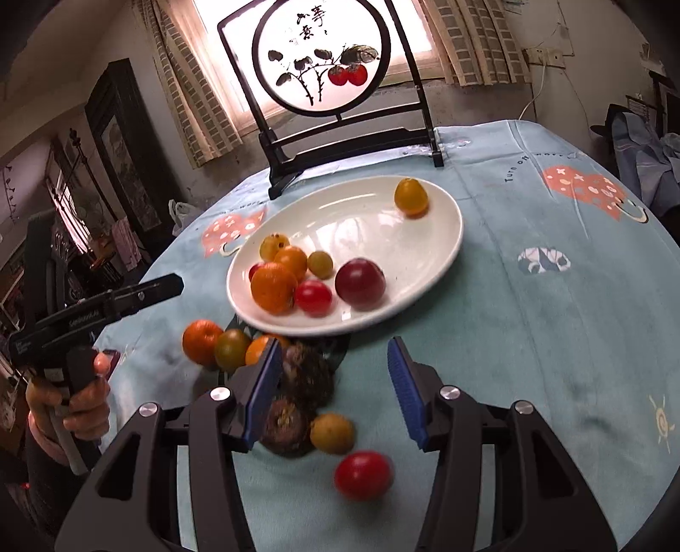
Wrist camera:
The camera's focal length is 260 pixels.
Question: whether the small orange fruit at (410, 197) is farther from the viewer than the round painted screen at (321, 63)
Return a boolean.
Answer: False

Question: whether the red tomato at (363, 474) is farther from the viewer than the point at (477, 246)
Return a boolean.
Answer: False

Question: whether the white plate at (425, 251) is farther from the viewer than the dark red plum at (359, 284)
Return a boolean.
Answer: True

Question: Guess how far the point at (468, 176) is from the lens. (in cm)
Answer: Approx. 32.5 cm

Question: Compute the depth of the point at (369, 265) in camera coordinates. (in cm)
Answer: Approx. 19.7 cm

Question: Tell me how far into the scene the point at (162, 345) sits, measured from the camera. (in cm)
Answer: Approx. 28.0 cm

